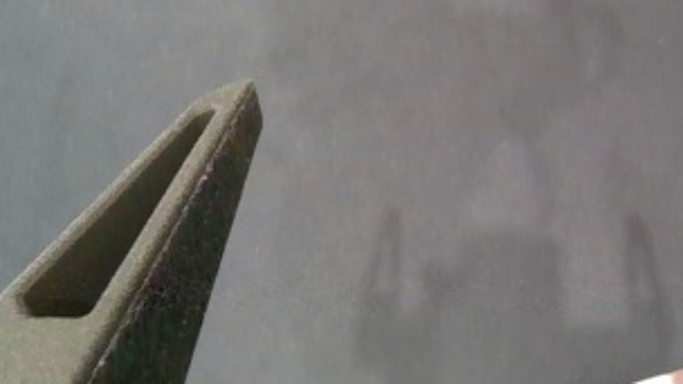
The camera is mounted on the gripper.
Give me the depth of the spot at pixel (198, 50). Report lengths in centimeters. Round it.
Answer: 35 centimeters
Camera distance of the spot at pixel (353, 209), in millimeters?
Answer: 335 millimeters
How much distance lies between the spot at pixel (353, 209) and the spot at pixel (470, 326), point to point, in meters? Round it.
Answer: 0.07 meters
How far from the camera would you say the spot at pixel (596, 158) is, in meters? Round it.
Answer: 0.31 meters
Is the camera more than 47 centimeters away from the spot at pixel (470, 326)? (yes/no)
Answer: No
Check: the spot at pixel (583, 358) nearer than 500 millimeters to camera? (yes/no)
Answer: Yes
